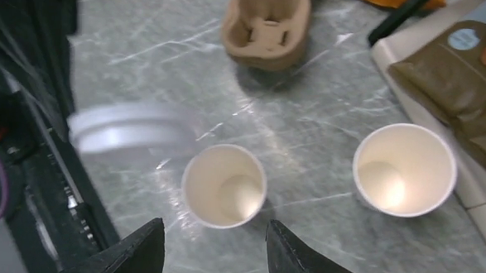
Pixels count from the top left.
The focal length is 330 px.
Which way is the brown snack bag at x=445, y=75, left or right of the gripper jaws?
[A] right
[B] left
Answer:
[A] right
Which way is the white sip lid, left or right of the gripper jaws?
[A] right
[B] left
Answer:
[B] left
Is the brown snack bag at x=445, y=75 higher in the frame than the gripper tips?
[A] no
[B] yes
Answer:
[B] yes
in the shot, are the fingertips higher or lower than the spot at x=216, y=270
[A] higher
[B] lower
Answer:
[A] higher
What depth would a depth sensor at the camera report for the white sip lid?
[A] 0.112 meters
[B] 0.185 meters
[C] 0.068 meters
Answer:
[B] 0.185 meters
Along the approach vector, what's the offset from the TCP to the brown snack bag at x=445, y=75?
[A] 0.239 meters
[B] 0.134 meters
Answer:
[A] 0.239 meters
